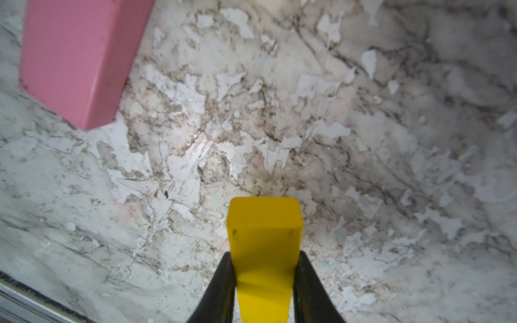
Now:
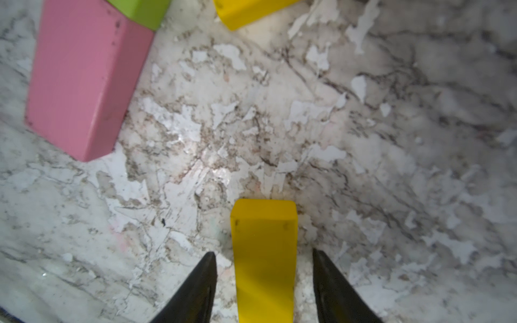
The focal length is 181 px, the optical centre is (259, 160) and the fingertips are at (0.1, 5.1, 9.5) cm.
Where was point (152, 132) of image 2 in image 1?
[155, 102]
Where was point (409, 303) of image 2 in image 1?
[396, 273]
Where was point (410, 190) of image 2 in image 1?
[409, 169]
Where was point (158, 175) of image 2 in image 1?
[161, 147]
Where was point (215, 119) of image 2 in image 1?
[220, 90]
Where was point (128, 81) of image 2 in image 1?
[128, 45]
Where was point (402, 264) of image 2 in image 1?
[394, 238]
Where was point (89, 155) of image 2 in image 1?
[90, 124]
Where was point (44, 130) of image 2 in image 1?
[41, 95]
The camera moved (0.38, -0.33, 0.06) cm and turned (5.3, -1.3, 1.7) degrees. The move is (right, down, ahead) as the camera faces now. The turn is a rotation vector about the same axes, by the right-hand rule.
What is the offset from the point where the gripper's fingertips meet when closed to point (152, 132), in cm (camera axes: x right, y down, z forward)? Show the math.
In image 1: (155, 102)
Lens distortion: small
Without the rotation = (155, 102) rotated by (-5.3, 1.3, -1.7) degrees = (161, 123)
Parallax in x = 161 - 152 = 9 px, too small to triangulate
Depth by eye ≈ 8.8 cm
Right of the camera = (x - centre x) * depth / focal length = (152 - 259) * 8.8 / 181 = -5.2 cm
Down from the camera = (y - centre y) * depth / focal length = (132 - 160) * 8.8 / 181 = -1.4 cm
From the fingertips = (right, down, depth) - fingertips = (-5.2, -1.4, 8.8) - (0.1, 5.1, 9.5) = (-5.3, -6.5, -0.7) cm
Between the fingers? no
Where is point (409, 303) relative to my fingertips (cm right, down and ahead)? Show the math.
In image 1: (396, 273)
Lens distortion: small
Without the rotation = (396, 273) rotated by (-5.3, 1.3, -1.7) degrees = (416, 296)
Parallax in x = 416 - 409 = 7 px, too small to triangulate
Depth by eye ≈ 10.2 cm
Right of the camera ≈ 8.4 cm
Down from the camera ≈ 7.6 cm
From the fingertips = (right, down, depth) - fingertips = (8.4, 7.6, 10.2) - (0.1, 5.1, 9.5) = (8.3, 2.5, 0.7) cm
Between the fingers? no
